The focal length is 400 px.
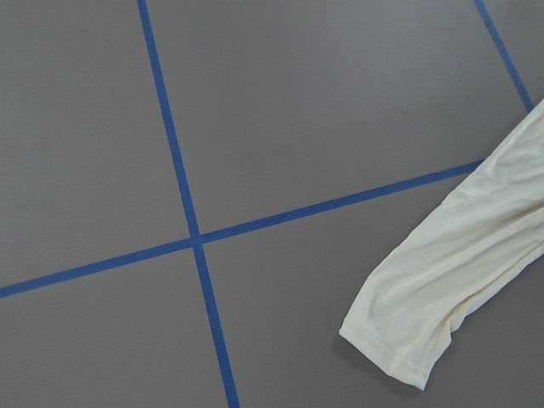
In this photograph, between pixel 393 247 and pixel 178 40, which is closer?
pixel 393 247

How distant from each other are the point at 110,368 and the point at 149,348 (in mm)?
39

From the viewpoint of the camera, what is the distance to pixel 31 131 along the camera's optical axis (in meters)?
0.426

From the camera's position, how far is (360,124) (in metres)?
0.438

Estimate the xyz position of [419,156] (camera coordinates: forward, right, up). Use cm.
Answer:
(43.0, 16.0, 5.4)

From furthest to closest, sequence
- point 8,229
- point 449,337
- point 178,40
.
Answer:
point 178,40 > point 8,229 > point 449,337

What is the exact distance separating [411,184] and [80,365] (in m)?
0.374

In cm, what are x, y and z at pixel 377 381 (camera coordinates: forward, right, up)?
(37.1, 9.9, -16.4)

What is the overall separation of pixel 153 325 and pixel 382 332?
21.8 cm

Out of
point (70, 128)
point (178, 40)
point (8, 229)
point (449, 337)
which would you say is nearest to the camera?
point (449, 337)

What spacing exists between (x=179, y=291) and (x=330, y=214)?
170 millimetres

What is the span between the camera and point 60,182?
412mm

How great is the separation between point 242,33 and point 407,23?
198 mm

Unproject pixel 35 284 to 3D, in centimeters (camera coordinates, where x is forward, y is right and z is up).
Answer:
(38.5, -23.1, -7.6)

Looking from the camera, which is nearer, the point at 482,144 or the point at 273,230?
the point at 273,230

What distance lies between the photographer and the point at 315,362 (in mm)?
373

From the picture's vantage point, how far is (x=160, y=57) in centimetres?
45.3

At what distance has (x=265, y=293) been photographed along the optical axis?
38.9 cm

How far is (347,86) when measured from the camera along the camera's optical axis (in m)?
0.450

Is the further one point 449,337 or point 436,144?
point 436,144

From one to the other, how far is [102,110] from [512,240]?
17.88 inches

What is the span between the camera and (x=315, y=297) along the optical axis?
389 mm

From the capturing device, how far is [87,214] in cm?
40.4
